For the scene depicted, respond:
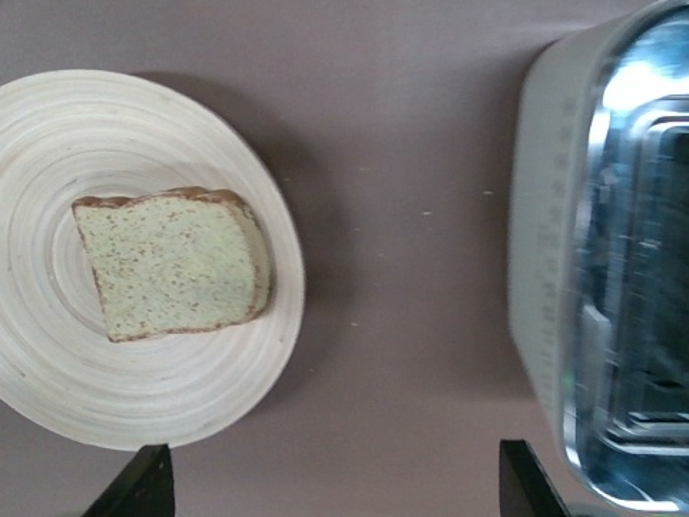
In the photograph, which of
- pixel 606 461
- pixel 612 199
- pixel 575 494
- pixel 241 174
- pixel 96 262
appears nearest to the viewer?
pixel 612 199

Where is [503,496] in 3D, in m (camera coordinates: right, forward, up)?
(0.042, 0.143, -0.062)

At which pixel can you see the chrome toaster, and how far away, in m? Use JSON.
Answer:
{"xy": [685, 248], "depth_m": 0.267}

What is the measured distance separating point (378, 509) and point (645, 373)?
12.65 inches

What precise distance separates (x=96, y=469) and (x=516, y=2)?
53.6 cm

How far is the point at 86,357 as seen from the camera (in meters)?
0.48

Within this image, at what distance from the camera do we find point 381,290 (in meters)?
0.45

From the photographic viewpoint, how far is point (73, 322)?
47.3 cm

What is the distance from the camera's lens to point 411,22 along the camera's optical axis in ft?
1.27

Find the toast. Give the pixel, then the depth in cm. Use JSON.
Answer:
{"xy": [171, 262], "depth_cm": 43.0}

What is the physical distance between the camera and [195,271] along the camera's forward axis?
1.399 feet

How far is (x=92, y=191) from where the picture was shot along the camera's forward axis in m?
0.44

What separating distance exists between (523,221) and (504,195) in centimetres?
6.1

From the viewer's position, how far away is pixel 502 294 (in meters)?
0.43

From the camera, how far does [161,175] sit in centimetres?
42.4

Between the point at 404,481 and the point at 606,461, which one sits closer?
the point at 606,461

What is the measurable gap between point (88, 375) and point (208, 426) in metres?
0.11

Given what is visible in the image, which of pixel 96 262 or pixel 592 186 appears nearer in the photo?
pixel 592 186

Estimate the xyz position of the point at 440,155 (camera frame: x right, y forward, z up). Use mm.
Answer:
(72, 412, 77)
